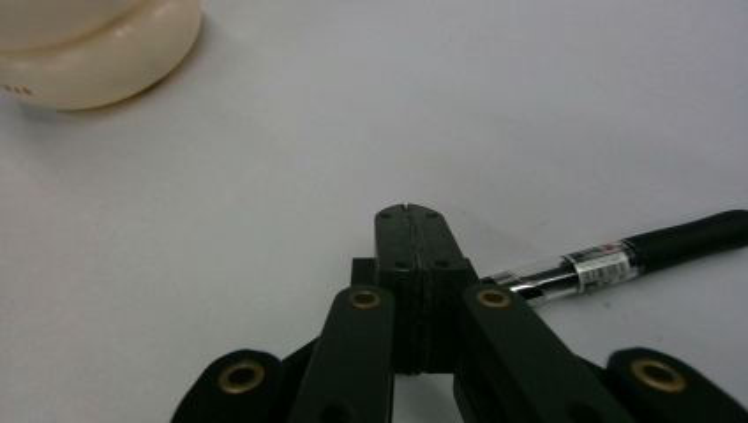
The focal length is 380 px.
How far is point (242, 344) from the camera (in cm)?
11.9
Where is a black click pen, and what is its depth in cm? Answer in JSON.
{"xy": [581, 272], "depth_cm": 11.1}
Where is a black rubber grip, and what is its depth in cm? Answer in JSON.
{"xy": [665, 247], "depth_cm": 11.3}
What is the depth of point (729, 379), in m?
0.10
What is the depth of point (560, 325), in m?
0.11
